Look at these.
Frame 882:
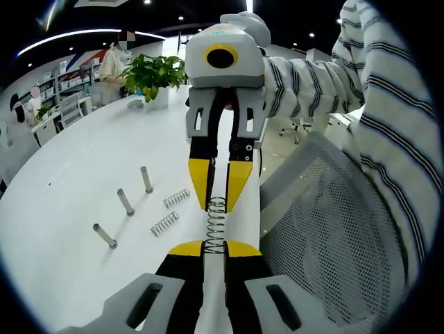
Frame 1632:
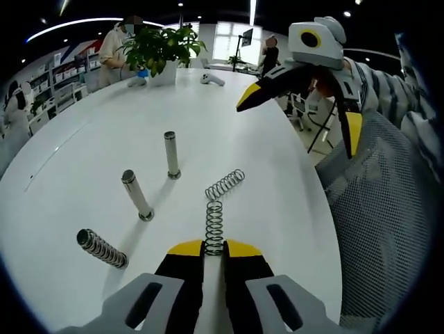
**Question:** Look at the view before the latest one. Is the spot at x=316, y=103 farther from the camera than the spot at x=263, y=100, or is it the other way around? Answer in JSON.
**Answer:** {"estimate": "spot at x=316, y=103"}

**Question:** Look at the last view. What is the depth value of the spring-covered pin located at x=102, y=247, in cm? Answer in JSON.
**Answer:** {"estimate_cm": 6.6}

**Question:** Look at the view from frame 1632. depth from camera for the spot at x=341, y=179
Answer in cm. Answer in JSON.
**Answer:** {"estimate_cm": 19.0}

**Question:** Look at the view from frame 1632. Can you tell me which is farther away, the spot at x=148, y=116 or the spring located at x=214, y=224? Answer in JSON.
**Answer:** {"estimate": "spot at x=148, y=116"}

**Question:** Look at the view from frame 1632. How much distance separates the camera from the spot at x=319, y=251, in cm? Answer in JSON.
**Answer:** {"estimate_cm": 11.9}

